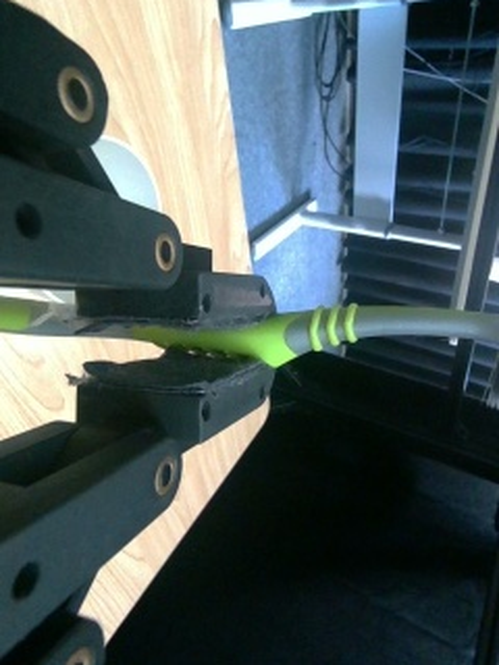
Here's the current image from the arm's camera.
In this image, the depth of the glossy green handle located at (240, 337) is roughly 0.10 m.
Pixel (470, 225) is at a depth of 1.02 m.
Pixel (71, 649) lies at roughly 0.06 m from the camera.
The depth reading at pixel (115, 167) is 0.20 m.
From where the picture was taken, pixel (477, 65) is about 1.42 m away.
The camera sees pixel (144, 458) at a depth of 0.07 m.
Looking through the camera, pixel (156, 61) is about 0.30 m away.
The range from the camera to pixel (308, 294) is 2.08 m.
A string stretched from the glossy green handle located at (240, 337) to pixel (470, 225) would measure 1.08 m.
